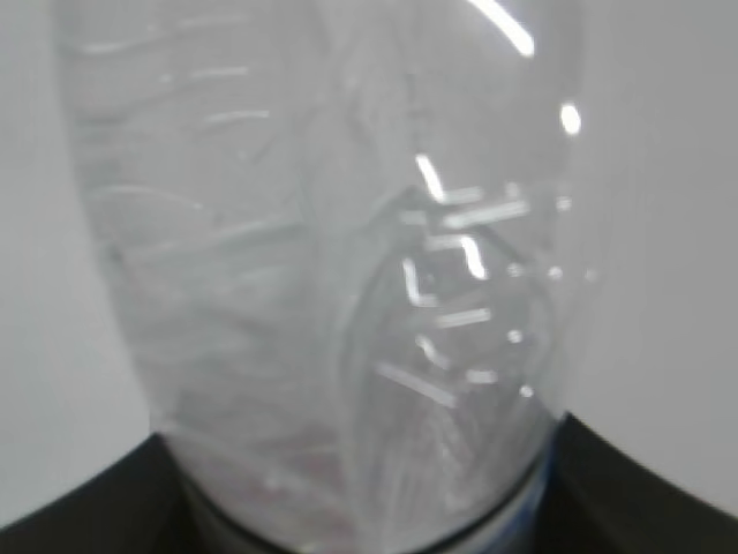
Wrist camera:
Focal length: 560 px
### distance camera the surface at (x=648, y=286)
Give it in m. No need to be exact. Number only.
0.26

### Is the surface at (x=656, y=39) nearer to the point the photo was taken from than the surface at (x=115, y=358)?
No

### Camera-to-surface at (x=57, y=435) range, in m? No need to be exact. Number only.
0.23

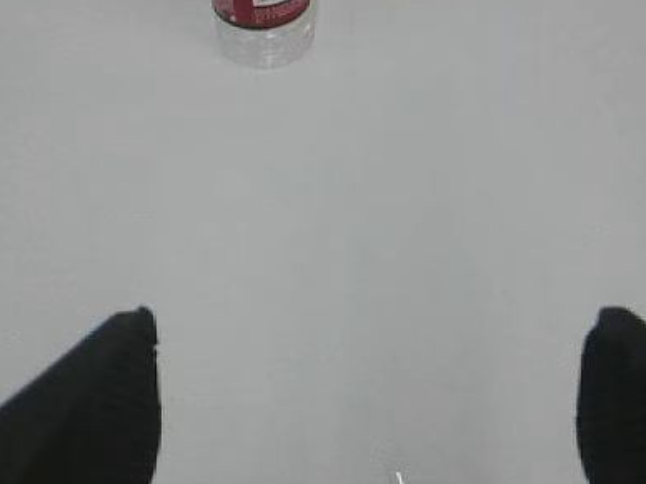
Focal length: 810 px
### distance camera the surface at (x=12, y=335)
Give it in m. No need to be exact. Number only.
0.41

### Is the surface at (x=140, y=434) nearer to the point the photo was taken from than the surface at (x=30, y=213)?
Yes

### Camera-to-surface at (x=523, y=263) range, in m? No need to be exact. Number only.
0.43

